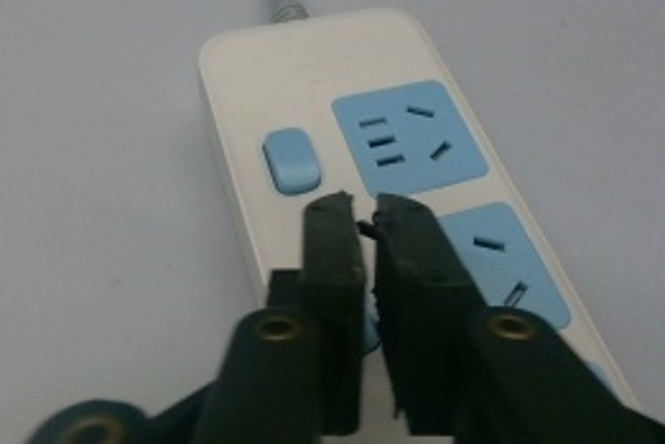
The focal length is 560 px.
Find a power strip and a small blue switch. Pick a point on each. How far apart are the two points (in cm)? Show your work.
Power strip: pixel (345, 116), depth ~ 15.1 cm
Small blue switch: pixel (286, 144), depth ~ 14.2 cm
Offset in the image plane ~ 1.8 cm
Depth offset = 15.1 - 14.2 = 0.9 cm
Total distance = sqrt(offset in the image plane**2 + depth offset**2) = sqrt(1.8**2 + 0.9**2) = 2.0 cm
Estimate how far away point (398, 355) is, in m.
0.080
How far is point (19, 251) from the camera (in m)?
0.154
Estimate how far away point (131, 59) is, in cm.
19.5
